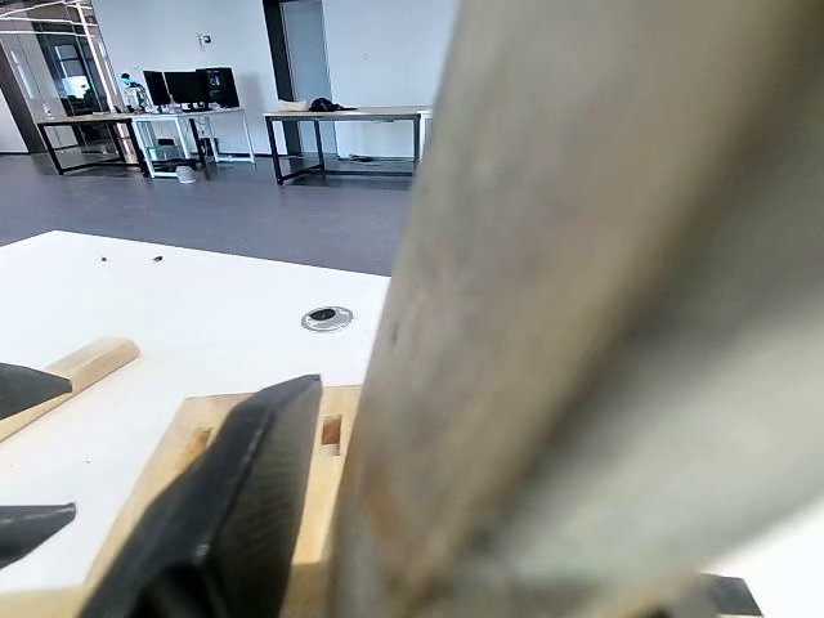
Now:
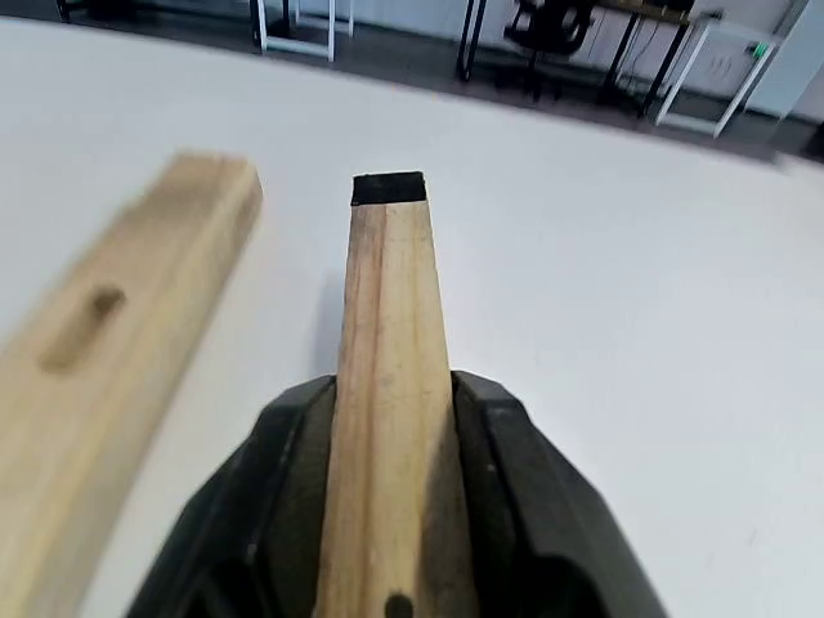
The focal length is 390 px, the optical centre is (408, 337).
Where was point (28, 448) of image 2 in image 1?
out of view
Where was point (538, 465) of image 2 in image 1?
on the gripper
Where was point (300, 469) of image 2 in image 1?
on the gripper
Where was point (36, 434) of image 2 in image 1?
out of view
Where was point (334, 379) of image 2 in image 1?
on the gripper
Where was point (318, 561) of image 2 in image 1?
on the gripper
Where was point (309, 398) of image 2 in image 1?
on the gripper
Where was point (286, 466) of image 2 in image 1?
on the gripper
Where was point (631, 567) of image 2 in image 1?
on the gripper
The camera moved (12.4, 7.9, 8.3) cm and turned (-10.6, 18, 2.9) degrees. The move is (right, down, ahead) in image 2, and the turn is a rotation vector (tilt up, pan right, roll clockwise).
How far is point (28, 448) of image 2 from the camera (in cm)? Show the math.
In image 1: out of view, so can't triangulate
Depth ≈ 8.7 cm
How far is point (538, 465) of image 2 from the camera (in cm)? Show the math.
In image 1: it moves with the camera, so can't triangulate
Depth ≈ 6.1 cm
